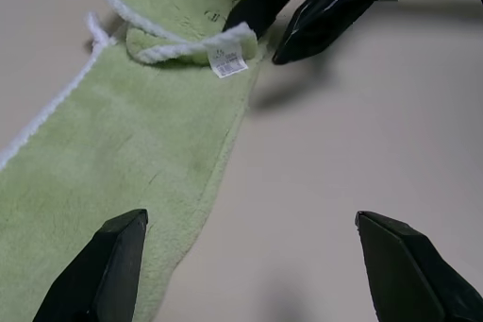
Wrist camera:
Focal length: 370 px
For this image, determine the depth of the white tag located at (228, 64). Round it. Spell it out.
Twenty-nine centimetres
